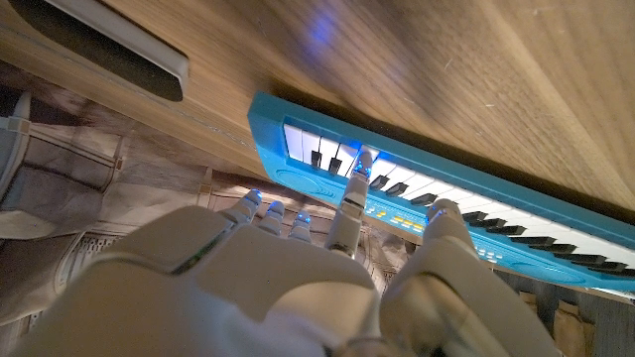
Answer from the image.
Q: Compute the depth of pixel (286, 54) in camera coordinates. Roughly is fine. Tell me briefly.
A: 148mm.
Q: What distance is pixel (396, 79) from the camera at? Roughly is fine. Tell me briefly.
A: Its depth is about 136mm.
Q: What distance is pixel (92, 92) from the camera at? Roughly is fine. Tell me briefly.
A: Maybe 424mm.
